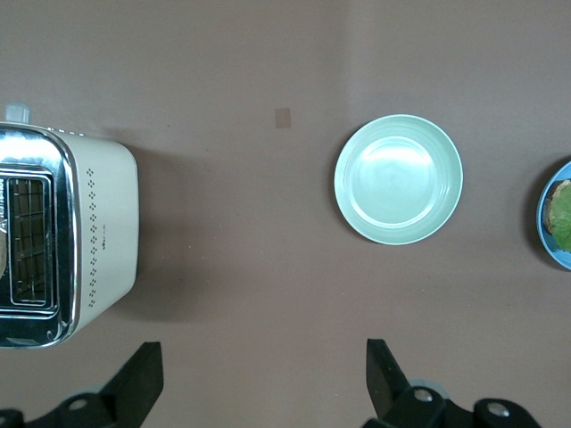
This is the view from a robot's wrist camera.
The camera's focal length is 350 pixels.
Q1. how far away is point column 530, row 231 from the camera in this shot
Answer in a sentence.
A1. Its depth is about 56.3 centimeters.

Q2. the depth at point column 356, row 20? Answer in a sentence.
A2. It's roughly 51.7 centimeters from the lens.

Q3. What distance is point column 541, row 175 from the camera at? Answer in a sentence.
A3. The camera is 55.1 centimeters from point column 541, row 175.

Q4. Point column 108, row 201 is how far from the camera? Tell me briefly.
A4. Maybe 42.9 centimeters.

